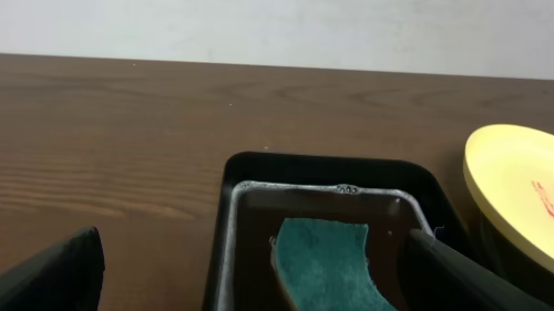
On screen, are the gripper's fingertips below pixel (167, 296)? No.
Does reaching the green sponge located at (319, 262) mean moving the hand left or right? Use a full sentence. Relative to my fingers, the green sponge located at (319, 262) is on my right.
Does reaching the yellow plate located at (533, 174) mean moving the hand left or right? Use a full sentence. Relative to my fingers, the yellow plate located at (533, 174) is on my right.
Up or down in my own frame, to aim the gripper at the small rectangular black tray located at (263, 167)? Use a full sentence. In the gripper's own frame, pointing straight at the small rectangular black tray located at (263, 167) requires the gripper to move down.
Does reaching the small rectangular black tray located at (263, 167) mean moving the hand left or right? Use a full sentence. Relative to my fingers, the small rectangular black tray located at (263, 167) is on my right.
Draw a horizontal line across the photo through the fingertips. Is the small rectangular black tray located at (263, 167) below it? No.
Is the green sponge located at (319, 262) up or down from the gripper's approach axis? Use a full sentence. For pointing at the green sponge located at (319, 262), the required vertical shift in the gripper's frame is down.
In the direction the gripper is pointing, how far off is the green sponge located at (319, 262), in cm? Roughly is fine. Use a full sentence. The axial distance from the jaws to the green sponge located at (319, 262) is 11 centimeters.
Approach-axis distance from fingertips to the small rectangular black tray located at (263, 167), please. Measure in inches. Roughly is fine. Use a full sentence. The along-axis distance from the fingertips to the small rectangular black tray located at (263, 167) works out to 8 inches.
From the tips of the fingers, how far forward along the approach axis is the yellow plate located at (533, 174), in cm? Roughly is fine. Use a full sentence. Ignoring sideways offset, the yellow plate located at (533, 174) is ahead of the fingertips along the gripper's pointing direction by 22 centimeters.
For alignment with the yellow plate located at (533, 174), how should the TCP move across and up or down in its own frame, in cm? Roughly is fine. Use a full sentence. To line the gripper up with the yellow plate located at (533, 174) in its own frame, it should move 27 centimeters to the right and 13 centimeters down.
